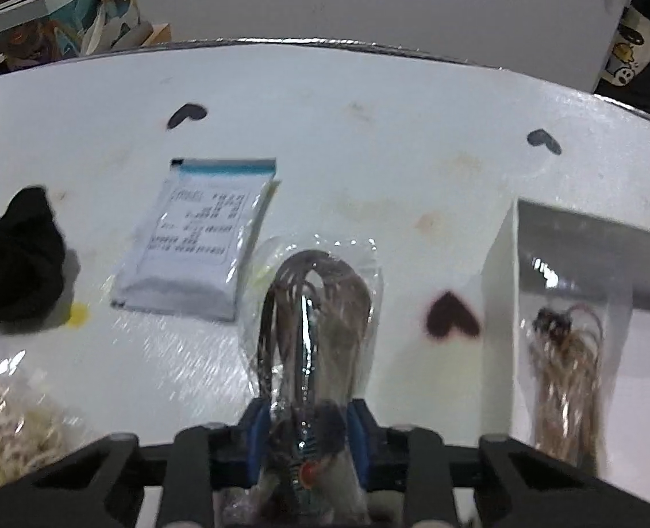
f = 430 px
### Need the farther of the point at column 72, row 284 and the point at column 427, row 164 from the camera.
The point at column 427, row 164.

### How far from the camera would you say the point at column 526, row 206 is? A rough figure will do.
0.17 meters.

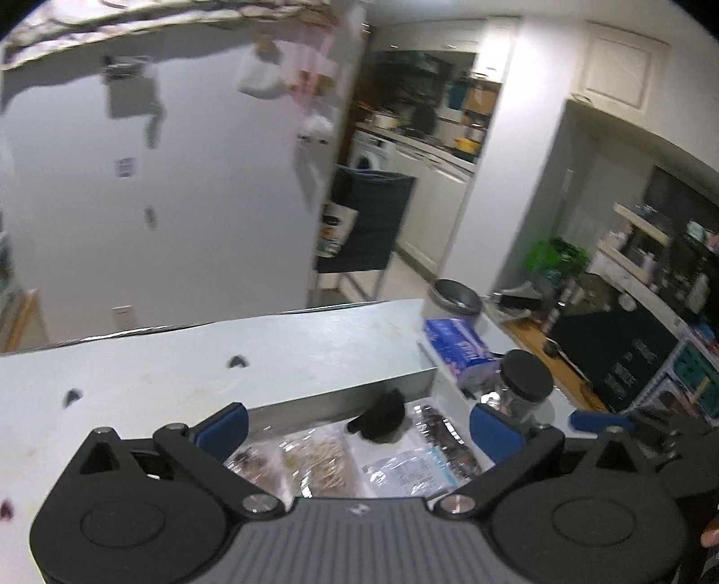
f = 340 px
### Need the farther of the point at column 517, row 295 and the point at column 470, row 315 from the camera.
The point at column 517, row 295.

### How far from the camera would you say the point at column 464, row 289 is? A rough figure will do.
0.66 meters.

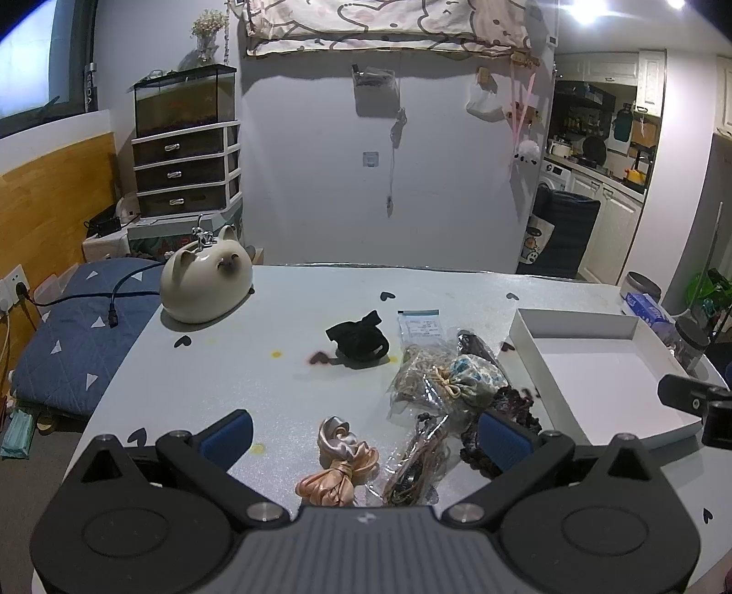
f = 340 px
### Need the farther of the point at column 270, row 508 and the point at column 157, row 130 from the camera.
The point at column 157, row 130.

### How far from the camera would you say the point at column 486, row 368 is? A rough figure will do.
0.38 meters.

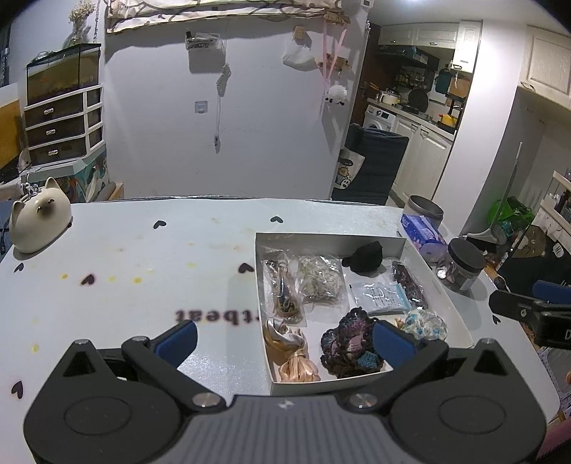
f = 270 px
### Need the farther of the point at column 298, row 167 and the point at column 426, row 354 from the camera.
The point at column 298, row 167.

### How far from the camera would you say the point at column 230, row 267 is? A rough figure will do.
0.45 meters.

